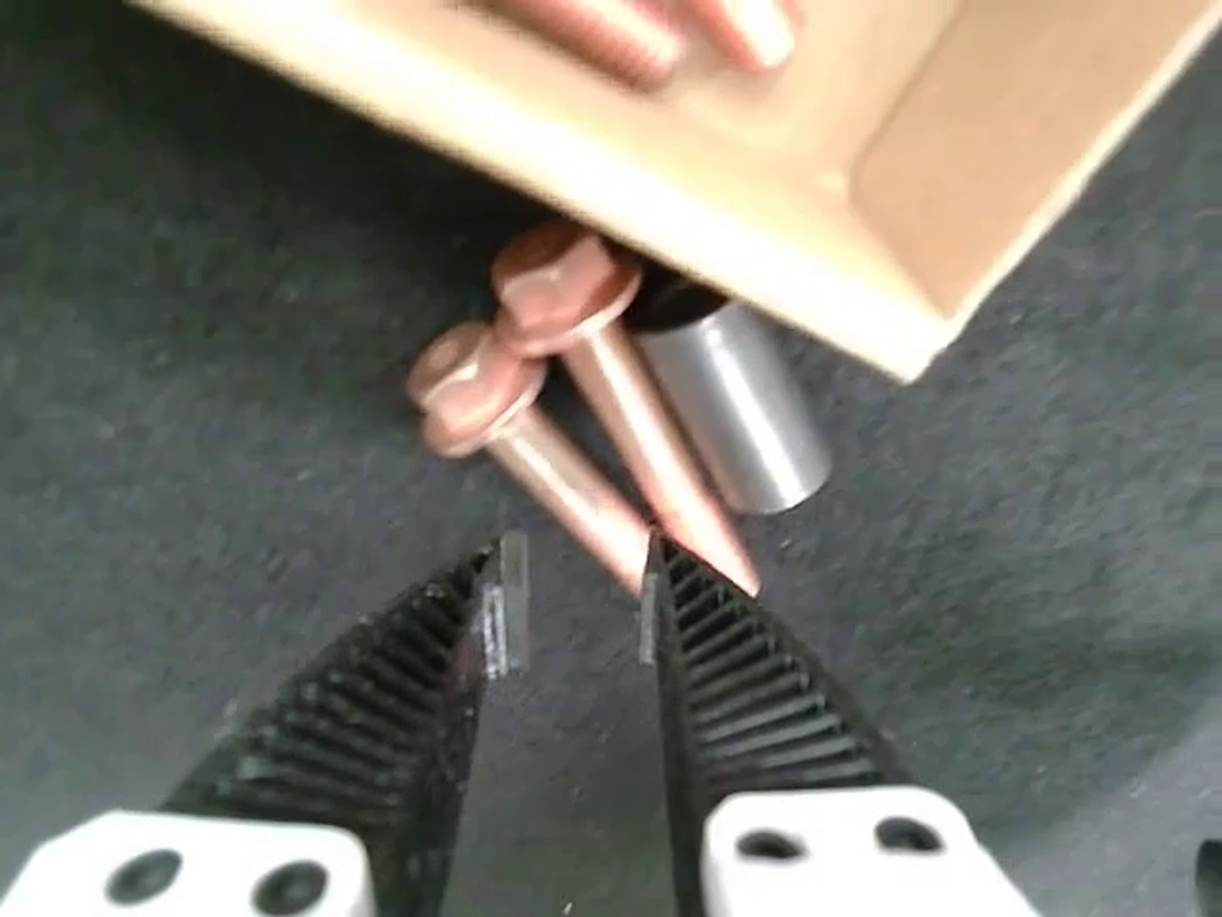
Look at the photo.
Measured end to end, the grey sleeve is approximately four centimetres.
